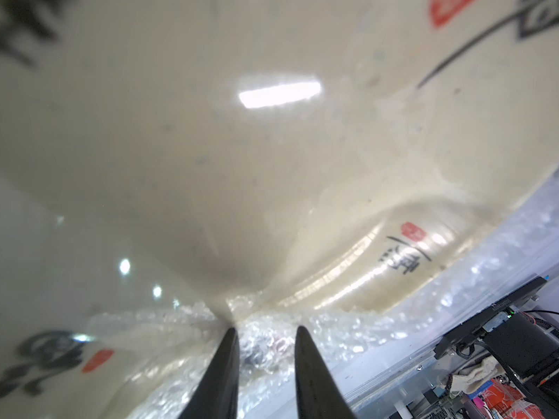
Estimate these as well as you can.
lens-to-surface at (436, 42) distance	5.1 cm
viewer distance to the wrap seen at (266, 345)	11.7 cm
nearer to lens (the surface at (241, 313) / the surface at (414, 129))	the surface at (414, 129)
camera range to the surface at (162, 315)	8.1 cm
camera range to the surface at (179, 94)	4.5 cm
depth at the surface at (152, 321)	8.0 cm
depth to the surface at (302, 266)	9.5 cm
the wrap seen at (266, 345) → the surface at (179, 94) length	11.2 cm
